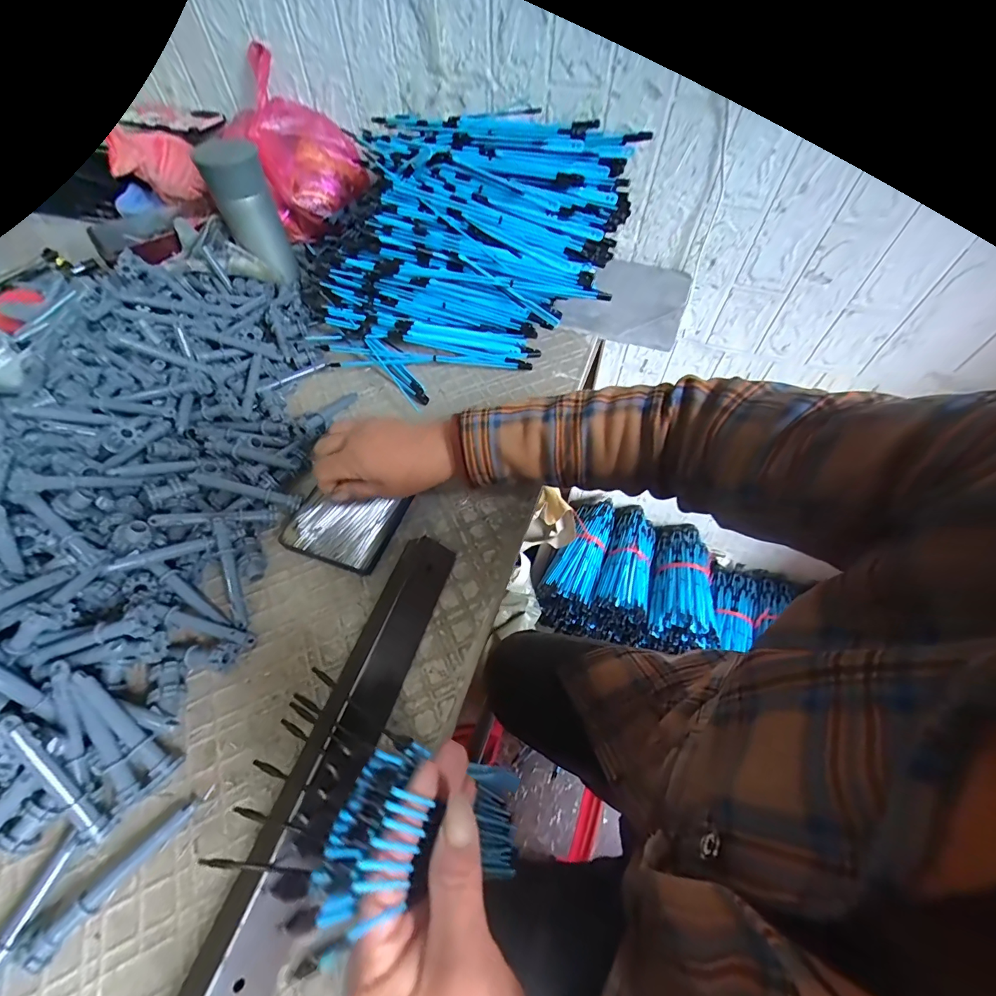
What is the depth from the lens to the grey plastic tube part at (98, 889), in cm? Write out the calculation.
Edge pixels: (22, 968), (193, 797)
True span parallel to the image plane ≈ 14.8 cm
Span in the image = √((193 - 22)² + (968 - 797)²) = 242 px
Focal length ≈ 420 px
Distance = focal length × true span / span in the image = 420 × 14.8 / 242 = 25.7 cm
